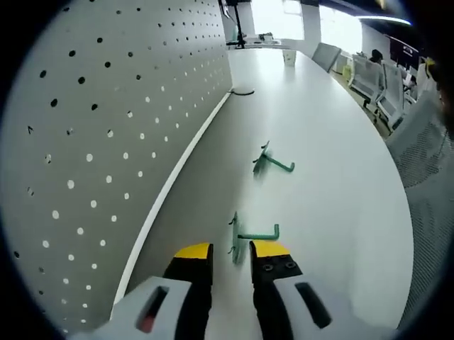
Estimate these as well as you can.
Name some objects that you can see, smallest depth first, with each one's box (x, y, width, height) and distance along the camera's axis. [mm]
green pegboard hook: [228, 212, 51, 52]; 120 mm
green pegboard hook: [253, 141, 42, 33]; 171 mm

